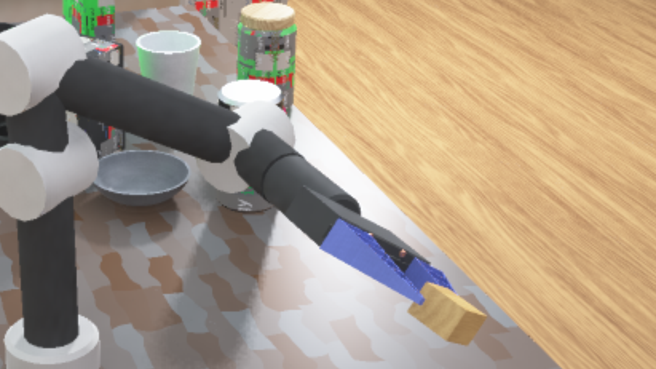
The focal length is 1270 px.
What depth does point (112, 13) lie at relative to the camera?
4.694 ft

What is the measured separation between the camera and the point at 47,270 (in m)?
0.964

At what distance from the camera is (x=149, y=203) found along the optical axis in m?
1.277

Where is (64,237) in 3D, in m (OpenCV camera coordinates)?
(-0.201, 0.040, 0.961)

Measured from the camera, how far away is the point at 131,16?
1.821 metres

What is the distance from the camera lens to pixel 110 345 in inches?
42.00

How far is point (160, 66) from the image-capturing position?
1461 mm

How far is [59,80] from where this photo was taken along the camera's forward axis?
0.910 metres

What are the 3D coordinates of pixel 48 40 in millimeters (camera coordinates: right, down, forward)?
(-200, -103, 901)

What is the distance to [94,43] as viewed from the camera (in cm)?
135.8

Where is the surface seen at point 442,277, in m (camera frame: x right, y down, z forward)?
(0.079, 0.064, 0.898)

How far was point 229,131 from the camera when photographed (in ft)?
3.292
